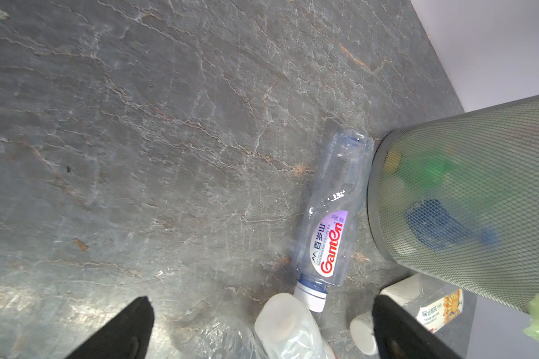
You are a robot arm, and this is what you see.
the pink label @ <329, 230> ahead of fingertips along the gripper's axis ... 11.5 cm
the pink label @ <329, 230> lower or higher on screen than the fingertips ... Higher
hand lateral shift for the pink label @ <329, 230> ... Right: 7.3 cm
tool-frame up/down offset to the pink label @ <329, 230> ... Down: 4.8 cm
